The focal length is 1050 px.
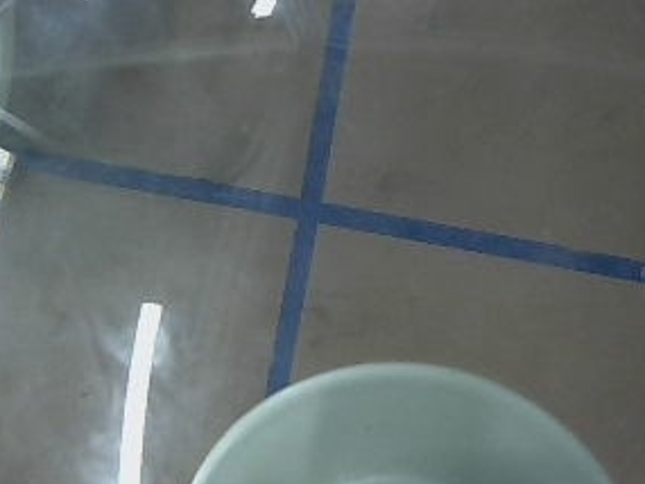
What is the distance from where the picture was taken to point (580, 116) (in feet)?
1.331

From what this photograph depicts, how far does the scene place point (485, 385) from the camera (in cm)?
15.6

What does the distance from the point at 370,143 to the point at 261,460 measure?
0.259 metres

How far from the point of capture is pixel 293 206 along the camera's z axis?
0.395 m

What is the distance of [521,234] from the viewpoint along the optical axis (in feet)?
1.469

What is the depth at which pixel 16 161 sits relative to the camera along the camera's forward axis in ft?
0.701

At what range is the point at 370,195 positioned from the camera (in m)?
0.419

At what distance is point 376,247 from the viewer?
0.457 metres

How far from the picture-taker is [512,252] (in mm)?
472

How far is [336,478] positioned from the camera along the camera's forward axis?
15.2 cm

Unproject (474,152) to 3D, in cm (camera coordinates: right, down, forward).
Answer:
(6.0, -3.5, 41.2)

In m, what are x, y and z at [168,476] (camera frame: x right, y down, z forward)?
(-0.039, 0.059, 0.267)

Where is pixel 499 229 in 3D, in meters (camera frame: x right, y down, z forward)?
(0.078, -0.006, 0.465)

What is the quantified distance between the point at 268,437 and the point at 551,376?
345mm
